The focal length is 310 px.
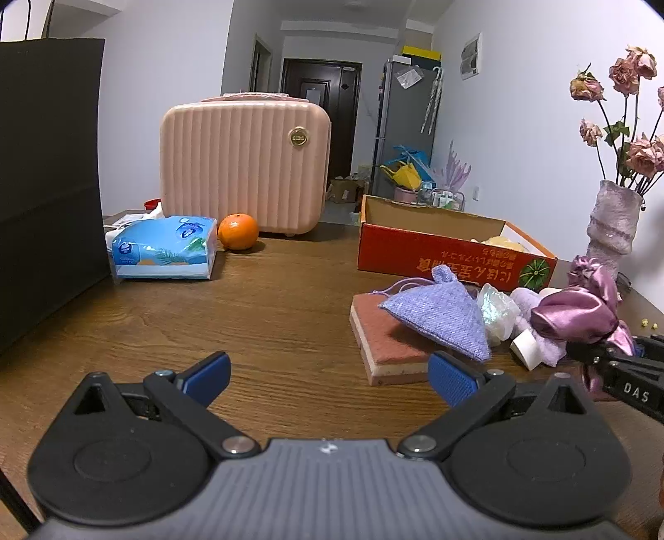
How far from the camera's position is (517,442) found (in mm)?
53

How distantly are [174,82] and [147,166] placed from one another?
33.31 inches

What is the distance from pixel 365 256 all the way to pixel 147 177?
2.93 meters

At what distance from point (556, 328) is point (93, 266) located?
1.624 ft

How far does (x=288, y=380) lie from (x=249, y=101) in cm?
43.2

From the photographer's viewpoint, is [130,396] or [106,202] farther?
[106,202]

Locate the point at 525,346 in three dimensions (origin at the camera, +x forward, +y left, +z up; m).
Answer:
(0.261, -0.194, -0.068)

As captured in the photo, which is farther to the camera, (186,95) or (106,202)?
(106,202)

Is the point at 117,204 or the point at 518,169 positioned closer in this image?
the point at 518,169

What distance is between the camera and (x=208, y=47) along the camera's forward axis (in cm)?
200.4

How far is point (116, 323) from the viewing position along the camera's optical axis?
0.27 metres

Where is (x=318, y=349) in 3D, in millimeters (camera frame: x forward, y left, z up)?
(283, 11, -66)

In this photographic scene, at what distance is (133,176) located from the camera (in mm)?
2515

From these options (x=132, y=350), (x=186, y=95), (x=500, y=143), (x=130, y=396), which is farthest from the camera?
(x=186, y=95)

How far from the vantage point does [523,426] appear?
58 mm

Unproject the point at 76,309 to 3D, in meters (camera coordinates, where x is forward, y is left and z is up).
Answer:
(0.276, 0.301, -0.037)

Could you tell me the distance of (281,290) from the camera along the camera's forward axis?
0.37 m

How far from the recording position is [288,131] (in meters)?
0.45

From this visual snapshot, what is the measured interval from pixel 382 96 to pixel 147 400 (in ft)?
10.58

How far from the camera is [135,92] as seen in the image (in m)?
2.14

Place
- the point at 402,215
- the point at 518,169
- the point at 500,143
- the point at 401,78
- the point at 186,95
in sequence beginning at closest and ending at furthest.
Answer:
the point at 402,215, the point at 518,169, the point at 500,143, the point at 186,95, the point at 401,78

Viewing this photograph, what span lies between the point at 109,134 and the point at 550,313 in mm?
3519

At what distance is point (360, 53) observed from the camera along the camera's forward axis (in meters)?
3.75
